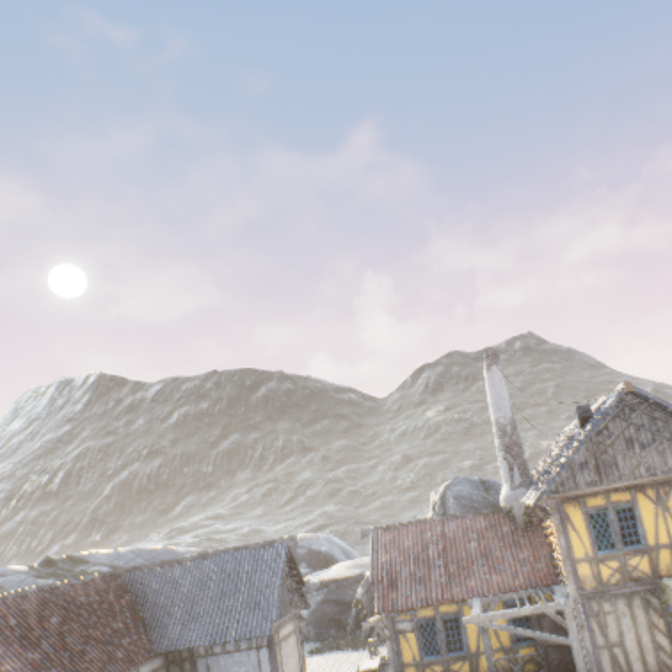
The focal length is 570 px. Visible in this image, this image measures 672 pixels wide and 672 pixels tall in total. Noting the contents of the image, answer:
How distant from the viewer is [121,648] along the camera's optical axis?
64.4 feet

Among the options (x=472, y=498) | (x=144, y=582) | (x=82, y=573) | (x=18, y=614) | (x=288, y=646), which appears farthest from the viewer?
(x=82, y=573)

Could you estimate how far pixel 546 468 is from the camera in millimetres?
20327

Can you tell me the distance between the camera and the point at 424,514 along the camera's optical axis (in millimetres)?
67655

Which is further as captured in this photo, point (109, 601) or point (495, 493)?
point (495, 493)

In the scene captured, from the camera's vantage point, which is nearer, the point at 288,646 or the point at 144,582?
the point at 288,646

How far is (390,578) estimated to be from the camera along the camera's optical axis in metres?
20.6

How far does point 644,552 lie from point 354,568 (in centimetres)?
2669

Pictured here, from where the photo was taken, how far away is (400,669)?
1923cm

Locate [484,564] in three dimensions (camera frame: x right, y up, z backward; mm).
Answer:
(5605, -8701, -20029)

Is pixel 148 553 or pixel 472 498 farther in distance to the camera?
pixel 148 553

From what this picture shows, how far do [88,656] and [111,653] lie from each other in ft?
3.13

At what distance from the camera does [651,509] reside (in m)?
15.9

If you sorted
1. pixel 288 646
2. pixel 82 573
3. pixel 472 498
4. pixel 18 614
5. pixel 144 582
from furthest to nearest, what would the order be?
1. pixel 82 573
2. pixel 472 498
3. pixel 144 582
4. pixel 288 646
5. pixel 18 614

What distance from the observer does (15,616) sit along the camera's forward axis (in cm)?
1831

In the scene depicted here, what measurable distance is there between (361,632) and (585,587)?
54.0ft

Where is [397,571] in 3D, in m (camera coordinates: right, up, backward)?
(2.42, -9.16, -20.83)

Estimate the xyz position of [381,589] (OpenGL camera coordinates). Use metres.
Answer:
(1.77, -9.59, -20.32)

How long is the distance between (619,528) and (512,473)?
5831 mm

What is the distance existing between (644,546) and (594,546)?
4.79 ft

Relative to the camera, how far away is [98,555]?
127 feet

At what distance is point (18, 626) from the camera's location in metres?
18.0

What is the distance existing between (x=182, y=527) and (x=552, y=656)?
68.2 m
